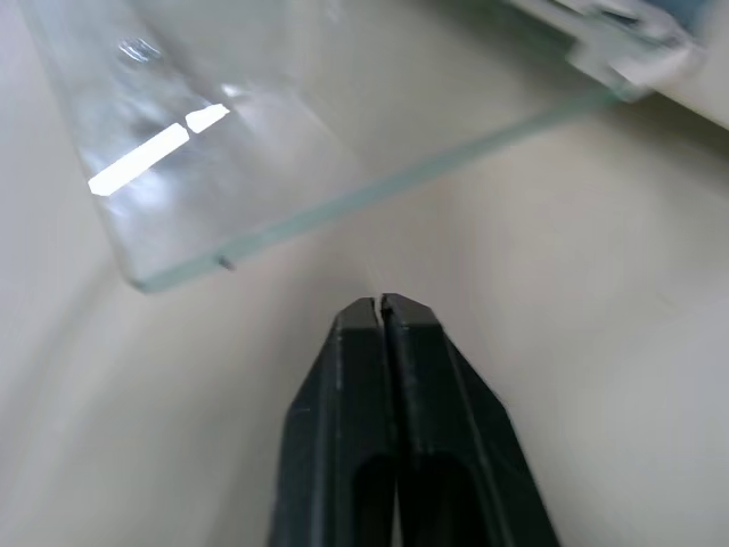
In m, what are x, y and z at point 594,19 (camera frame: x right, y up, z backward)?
(0.063, 0.068, -0.118)

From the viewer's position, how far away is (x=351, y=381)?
0.064m

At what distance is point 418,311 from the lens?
0.080 metres

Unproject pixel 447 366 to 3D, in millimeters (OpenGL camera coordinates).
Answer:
(13, -14, -67)

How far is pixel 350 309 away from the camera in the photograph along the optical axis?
0.276 ft

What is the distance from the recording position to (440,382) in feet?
0.211

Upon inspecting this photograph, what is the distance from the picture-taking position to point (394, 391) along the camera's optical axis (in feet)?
0.216

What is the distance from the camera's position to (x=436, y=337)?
0.071 m

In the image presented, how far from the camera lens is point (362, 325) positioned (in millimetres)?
75

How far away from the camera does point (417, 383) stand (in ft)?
0.210

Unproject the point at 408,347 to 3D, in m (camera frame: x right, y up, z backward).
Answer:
(0.008, -0.011, -0.070)

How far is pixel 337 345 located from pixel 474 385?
0.022 m

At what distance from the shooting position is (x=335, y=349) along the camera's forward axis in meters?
0.071
